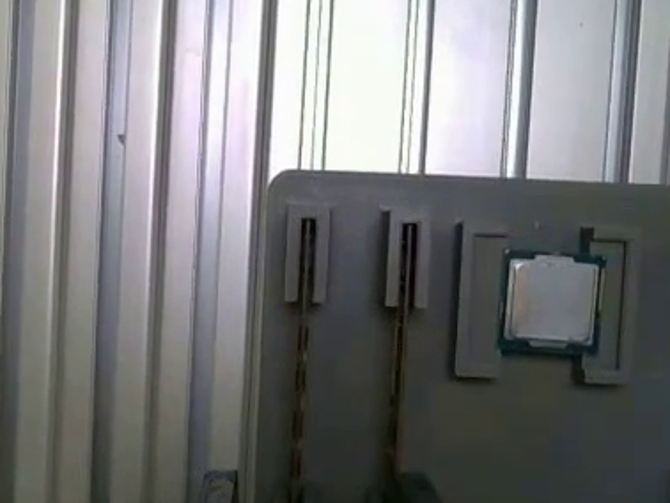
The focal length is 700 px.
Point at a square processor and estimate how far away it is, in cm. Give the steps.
Location: (552, 291)
Opposite edges: (549, 352), (554, 254)
Apparent size = √((554 - 549)² + (352 - 254)²) = 98 px
Physical size ≈ 3.6 cm
Depth = focal length × physical size / apparent size = 700 × 3.6 / 98 = 25.7 cm
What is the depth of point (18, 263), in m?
0.28
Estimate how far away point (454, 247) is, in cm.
26.3
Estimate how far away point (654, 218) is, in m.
0.26
